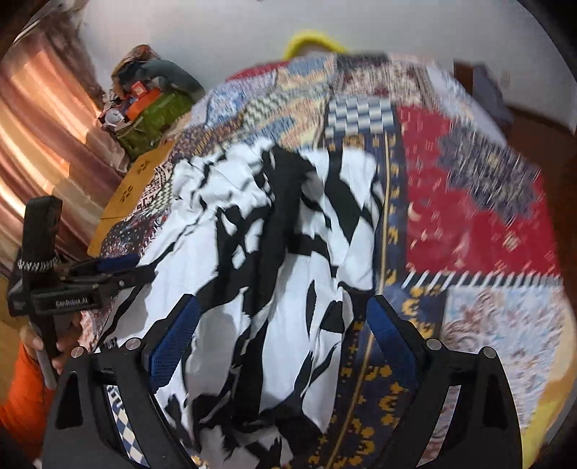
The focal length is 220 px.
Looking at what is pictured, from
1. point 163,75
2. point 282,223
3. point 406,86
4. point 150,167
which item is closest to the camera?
point 282,223

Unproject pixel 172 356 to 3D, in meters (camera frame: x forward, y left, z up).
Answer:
(0.076, 0.046, -0.049)

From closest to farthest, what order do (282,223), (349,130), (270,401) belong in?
(270,401)
(282,223)
(349,130)

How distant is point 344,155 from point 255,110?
37.3cm

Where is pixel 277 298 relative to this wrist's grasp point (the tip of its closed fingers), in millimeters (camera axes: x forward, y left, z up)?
(30, 4, -6)

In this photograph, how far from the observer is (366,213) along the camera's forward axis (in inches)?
6.13

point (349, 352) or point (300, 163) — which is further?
point (300, 163)

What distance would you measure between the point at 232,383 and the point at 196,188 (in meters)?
0.209

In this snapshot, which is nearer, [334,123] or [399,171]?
[399,171]

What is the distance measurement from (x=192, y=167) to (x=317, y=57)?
53.1 centimetres

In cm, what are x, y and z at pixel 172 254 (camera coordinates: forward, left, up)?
(21.0, 11.3, -1.5)

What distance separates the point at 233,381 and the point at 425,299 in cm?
14.2

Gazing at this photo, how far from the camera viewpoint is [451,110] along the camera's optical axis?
0.264 meters

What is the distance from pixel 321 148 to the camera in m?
0.237

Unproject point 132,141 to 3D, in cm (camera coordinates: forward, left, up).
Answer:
(134.1, 118.2, 77.9)

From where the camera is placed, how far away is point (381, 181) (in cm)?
17.9

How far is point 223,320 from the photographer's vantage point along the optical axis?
5.60 inches

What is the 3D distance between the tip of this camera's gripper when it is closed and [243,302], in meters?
0.033

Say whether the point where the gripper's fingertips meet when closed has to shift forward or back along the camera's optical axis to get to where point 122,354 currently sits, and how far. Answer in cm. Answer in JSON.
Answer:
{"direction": "back", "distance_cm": 7.0}

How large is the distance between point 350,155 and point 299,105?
8.05 inches

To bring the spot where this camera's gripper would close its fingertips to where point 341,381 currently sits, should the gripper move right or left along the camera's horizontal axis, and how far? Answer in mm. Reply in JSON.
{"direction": "right", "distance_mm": 39}

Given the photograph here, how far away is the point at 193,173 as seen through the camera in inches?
9.99

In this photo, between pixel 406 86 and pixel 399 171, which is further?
pixel 406 86

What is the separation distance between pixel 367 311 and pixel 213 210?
0.569ft

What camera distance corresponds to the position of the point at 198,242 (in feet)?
0.636

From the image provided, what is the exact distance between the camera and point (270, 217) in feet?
0.558

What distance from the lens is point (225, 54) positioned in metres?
1.060
